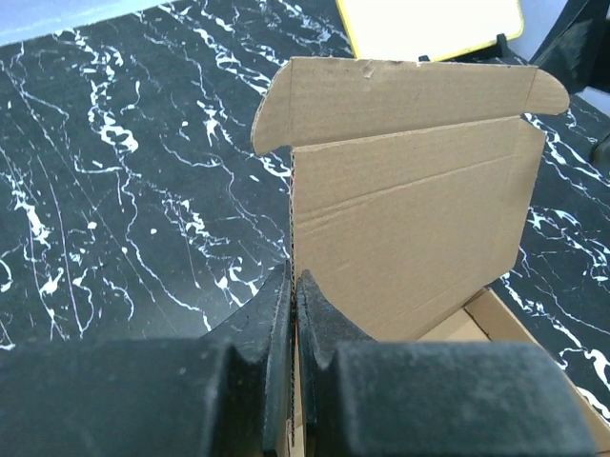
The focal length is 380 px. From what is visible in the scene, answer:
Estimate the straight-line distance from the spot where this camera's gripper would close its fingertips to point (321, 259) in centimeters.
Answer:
1.5

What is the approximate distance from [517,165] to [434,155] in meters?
0.095

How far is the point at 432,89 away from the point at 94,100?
341 mm

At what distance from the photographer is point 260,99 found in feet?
1.335

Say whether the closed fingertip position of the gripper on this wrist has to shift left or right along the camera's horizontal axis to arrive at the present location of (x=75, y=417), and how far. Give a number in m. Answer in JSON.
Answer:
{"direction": "left", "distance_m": 0.016}

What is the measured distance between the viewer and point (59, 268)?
27.9 cm

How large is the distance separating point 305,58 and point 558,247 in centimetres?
36.1

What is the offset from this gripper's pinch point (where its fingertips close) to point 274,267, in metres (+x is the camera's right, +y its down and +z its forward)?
(-0.018, 0.011, 0.159)

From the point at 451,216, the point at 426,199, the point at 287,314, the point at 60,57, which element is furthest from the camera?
the point at 60,57

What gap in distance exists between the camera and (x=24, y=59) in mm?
385

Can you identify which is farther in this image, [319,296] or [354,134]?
[354,134]

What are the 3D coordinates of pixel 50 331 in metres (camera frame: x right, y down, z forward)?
(-0.172, 0.070, 0.256)

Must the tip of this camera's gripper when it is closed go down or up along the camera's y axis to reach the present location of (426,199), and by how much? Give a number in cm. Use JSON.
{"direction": "up", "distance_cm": 3.5}

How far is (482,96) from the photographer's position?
19.1cm

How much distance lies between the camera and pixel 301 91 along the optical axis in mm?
121

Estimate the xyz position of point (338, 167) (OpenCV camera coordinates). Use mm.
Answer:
(16, -25, 145)

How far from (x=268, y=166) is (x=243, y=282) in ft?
0.401

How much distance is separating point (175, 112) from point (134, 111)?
39 mm

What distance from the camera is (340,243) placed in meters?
0.160

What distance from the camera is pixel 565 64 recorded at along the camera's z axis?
0.908 ft

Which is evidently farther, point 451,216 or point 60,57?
point 60,57

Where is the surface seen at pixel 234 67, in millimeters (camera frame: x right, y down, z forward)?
(-73, -189, 429)

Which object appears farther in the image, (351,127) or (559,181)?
(559,181)

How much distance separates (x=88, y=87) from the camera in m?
0.379

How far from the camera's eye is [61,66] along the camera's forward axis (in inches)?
15.28

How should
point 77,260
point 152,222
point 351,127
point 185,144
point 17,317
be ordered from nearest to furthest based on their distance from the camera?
point 351,127
point 17,317
point 77,260
point 152,222
point 185,144

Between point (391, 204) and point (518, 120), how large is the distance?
116 millimetres
